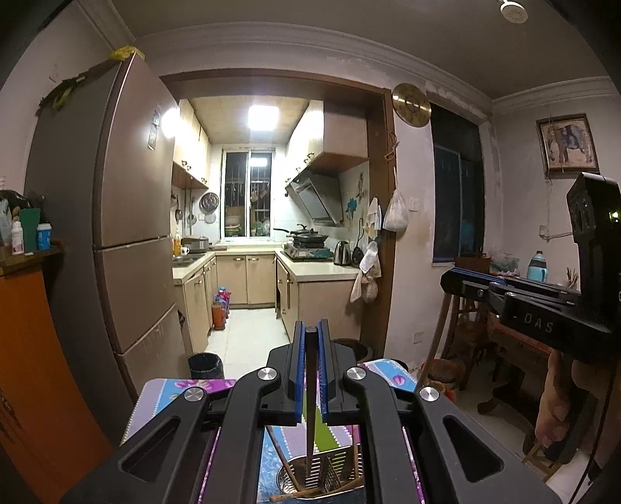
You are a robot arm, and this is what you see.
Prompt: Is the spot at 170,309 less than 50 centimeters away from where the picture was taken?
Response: no

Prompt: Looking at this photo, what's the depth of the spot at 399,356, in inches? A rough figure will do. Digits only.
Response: 65

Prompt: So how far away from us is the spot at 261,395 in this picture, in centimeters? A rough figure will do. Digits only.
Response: 7

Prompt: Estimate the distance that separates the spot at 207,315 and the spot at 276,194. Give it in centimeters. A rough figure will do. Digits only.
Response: 205

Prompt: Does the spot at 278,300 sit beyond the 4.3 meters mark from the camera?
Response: no

